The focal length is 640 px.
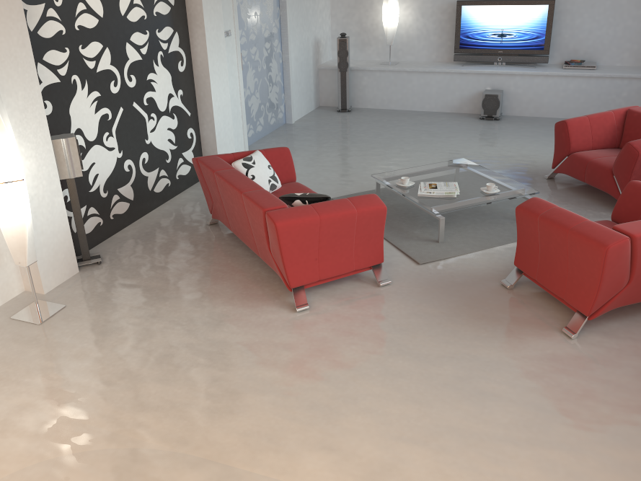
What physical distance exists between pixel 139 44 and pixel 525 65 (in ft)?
19.3

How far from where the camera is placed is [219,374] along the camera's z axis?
3.94 meters

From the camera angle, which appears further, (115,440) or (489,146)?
(489,146)

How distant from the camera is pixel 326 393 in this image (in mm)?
3753

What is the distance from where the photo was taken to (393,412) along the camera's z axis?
3.59 meters

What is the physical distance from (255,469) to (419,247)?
2.77m

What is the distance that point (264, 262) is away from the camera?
5.33 metres

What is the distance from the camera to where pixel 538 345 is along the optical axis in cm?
414

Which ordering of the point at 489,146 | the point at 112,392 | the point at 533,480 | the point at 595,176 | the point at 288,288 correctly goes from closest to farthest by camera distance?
the point at 533,480 < the point at 112,392 < the point at 288,288 < the point at 595,176 < the point at 489,146

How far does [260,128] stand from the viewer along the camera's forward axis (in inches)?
345

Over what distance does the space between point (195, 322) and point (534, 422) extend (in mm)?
2318

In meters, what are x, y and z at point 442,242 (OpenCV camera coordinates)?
(1.05, 0.02, 5.56)

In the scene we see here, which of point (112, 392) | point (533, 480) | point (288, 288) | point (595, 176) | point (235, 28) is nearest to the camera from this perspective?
point (533, 480)

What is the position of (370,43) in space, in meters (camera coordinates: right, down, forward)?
(0.82, -3.19, 10.38)

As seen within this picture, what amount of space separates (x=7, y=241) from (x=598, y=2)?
8314mm

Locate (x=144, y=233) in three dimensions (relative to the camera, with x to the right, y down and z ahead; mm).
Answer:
(-1653, -68, 5966)

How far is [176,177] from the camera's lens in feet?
22.4

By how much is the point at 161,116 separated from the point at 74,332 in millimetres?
2756

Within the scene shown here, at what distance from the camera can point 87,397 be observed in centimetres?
377

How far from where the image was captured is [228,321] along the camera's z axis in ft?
14.8

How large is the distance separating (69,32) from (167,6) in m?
1.44

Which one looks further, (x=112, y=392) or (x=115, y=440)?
(x=112, y=392)

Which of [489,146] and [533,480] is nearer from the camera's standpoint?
[533,480]
